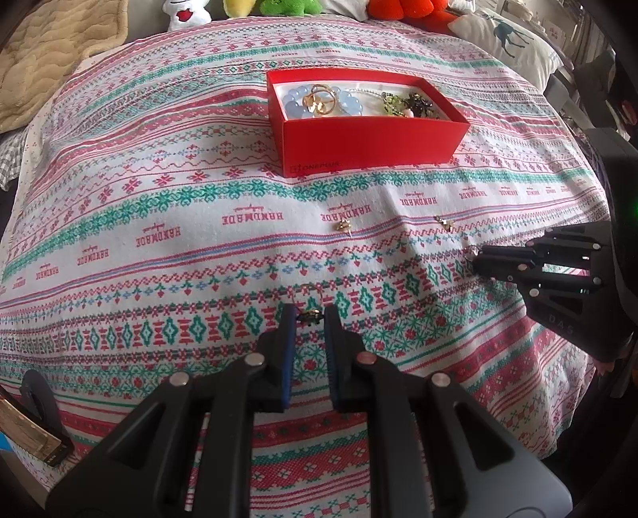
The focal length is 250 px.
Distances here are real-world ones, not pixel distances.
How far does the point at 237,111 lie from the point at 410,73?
31.4cm

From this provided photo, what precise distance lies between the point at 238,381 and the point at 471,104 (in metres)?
0.468

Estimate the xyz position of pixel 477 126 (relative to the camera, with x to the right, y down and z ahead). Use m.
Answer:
(0.244, -0.180, 0.258)

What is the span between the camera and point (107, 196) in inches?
5.78

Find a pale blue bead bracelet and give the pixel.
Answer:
(293, 106)

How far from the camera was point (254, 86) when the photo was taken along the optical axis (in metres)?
0.232

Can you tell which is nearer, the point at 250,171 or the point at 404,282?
the point at 404,282

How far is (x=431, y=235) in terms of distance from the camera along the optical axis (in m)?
0.178

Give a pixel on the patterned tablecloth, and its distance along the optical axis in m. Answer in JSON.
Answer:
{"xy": [159, 199], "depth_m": 0.150}

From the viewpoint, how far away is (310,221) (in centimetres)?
17.3

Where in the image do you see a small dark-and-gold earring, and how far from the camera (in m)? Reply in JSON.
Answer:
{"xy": [309, 315], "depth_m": 0.128}

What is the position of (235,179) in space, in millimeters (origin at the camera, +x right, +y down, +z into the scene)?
(-55, -54, 173)

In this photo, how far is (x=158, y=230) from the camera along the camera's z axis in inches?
5.86

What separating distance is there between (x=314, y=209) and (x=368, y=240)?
46 mm

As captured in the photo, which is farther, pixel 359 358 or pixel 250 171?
pixel 250 171

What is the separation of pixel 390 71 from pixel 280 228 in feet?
1.155

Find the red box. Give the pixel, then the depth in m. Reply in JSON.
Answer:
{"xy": [370, 139], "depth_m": 0.177}

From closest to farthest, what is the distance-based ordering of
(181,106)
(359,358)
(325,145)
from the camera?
(359,358)
(325,145)
(181,106)

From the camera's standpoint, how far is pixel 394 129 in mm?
169

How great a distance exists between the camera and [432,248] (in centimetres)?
17.1

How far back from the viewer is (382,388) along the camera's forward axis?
0.207ft
